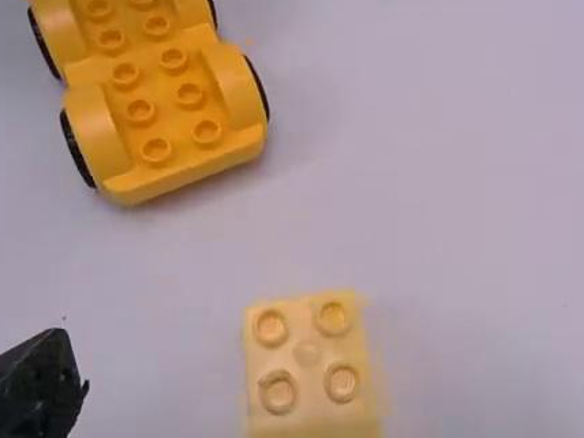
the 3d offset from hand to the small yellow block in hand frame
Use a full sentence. The gripper-frame move from the fingertips to the small yellow block is 6 millimeters left, 34 millimeters down and 19 millimeters forward.
